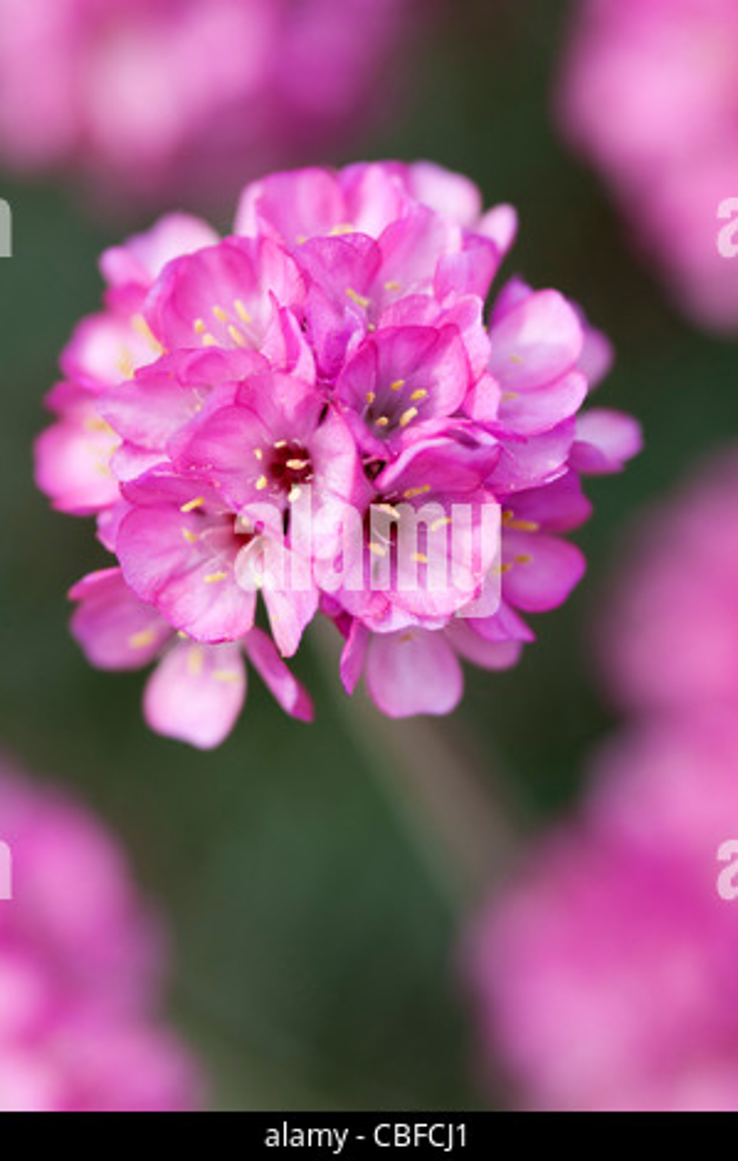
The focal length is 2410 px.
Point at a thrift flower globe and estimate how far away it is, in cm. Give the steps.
Position in the image: (324, 445)
Edges: (72, 628), (556, 292)
Size in pixels = sqrt((556 - 72)^2 + (628 - 292)^2) = 589 px
Physical size ≈ 2.1 cm
Distance from the camera = focal length * physical size / size in pixels = 2410 * 2.1 / 589 = 8.6 cm
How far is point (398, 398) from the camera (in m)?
0.087
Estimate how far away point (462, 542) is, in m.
0.085
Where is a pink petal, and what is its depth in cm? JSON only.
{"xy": [196, 692], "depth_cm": 9.3}
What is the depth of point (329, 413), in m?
0.084
